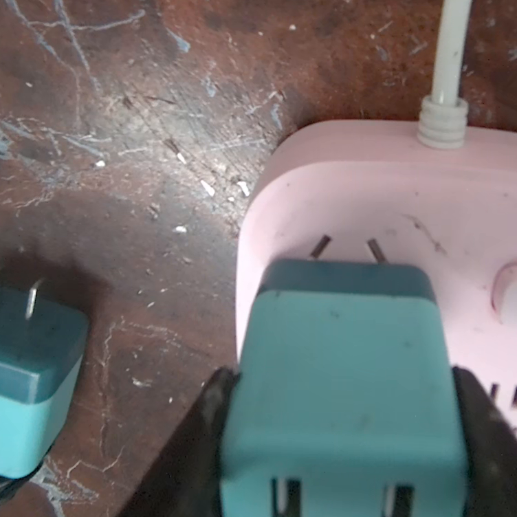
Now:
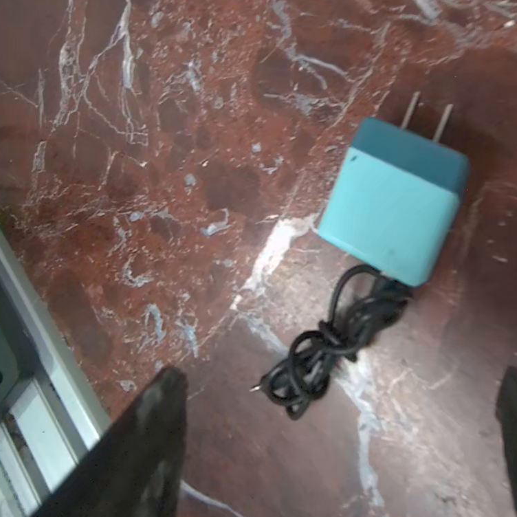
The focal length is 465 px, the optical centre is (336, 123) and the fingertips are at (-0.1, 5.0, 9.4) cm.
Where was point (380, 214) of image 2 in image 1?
out of view
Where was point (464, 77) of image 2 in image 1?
[62, 221]
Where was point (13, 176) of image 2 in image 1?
out of view
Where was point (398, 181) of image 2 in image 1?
out of view
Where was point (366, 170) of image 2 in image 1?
out of view
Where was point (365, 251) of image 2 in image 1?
out of view
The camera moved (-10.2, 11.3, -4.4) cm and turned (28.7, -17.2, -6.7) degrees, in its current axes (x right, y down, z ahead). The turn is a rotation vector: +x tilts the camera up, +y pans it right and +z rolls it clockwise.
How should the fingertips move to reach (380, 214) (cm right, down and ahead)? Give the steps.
In image 1: out of view, so can't triangulate
Estimated depth ~ 15.8 cm
Right of the camera ~ 1.5 cm
Down from the camera ~ 2.9 cm
Offset = (right, down, depth) - fingertips = (1.5, 2.9, 15.8) - (-0.1, 5.0, 9.4) = (1.6, -2.1, 6.4) cm
Between the fingers? no
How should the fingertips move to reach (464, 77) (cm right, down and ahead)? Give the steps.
In image 1: (62, 221)
Lens distortion: small
Corrected for the turn = (62, 221) rotated by (-28.7, 17.2, 6.7) degrees = (163, 451)
Shift in y = 451 - 77 = 374 px
Pixels from centre = 451 - 123 = 328 px
Depth = (focal length * move down - pixels from centre * move ahead) / shift = (465 * 11.3 - 328 * (-4.4)) / 374 = (5254.5 - (-1443.2)) / 374 = 6697.7 / 374 = 17.9 cm
Right of the camera = (x - centre x) * depth / focal length = (464 - 336) * 17.9 / 465 = 4.9 cm
Down from the camera = (y - centre y) * depth / focal length = (77 - 123) * 17.9 / 465 = -1.8 cm
Offset = (right, down, depth) - fingertips = (4.9, -1.8, 17.9) - (-0.1, 5.0, 9.4) = (5.0, -6.8, 8.5) cm
Between the fingers? no
